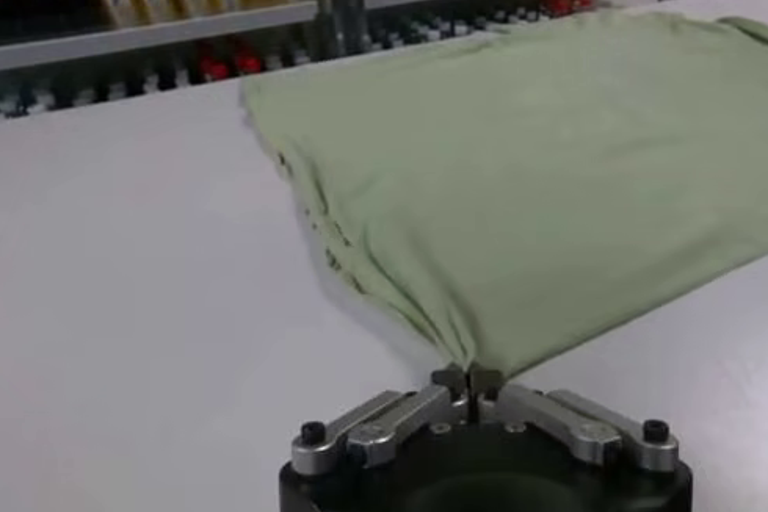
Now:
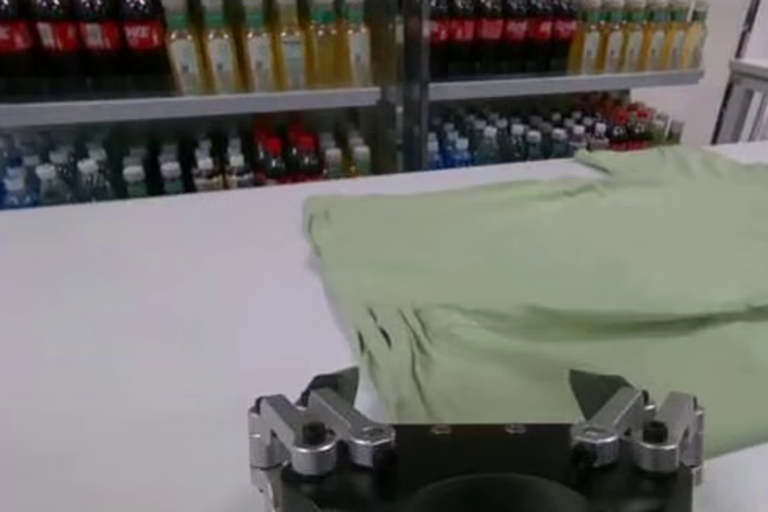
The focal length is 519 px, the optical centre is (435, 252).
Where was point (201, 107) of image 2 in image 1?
[139, 38]
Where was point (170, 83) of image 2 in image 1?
[103, 18]
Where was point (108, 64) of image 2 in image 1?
[37, 4]
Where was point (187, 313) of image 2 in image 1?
[134, 178]
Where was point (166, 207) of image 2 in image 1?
[108, 109]
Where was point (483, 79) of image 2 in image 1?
out of view
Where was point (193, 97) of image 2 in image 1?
[129, 29]
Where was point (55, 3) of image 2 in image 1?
out of view
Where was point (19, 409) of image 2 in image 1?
[5, 250]
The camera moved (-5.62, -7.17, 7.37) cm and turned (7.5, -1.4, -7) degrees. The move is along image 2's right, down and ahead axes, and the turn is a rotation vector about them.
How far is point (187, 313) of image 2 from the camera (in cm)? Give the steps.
In image 1: (134, 178)
Lens distortion: small
With the camera's turn undone = (134, 178) rotated by (-7.5, 1.4, 7) degrees = (162, 213)
Parallax in y = 213 - 313 = -100 px
Pixels from centre = 213 - 252 = -39 px
Depth = (focal length * move down - pixels from centre * move ahead) / parallax = (519 * (-7.17) - (-39) * 7.37) / (-100) = (-3721.23 - (-287.43)) / (-100) = -3433.8 / (-100) = 34.3 cm
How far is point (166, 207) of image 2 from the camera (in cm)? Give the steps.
In image 1: (108, 109)
Lens distortion: small
With the camera's turn undone = (108, 109) rotated by (-7.5, 1.4, 7) degrees = (150, 145)
Parallax in y = 145 - 207 = -62 px
Pixels from centre = 145 - 252 = -107 px
Depth = (focal length * move down - pixels from centre * move ahead) / parallax = (519 * (-7.17) - (-107) * 7.37) / (-62) = (-3721.23 - (-788.59)) / (-62) = -2932.64 / (-62) = 47.3 cm
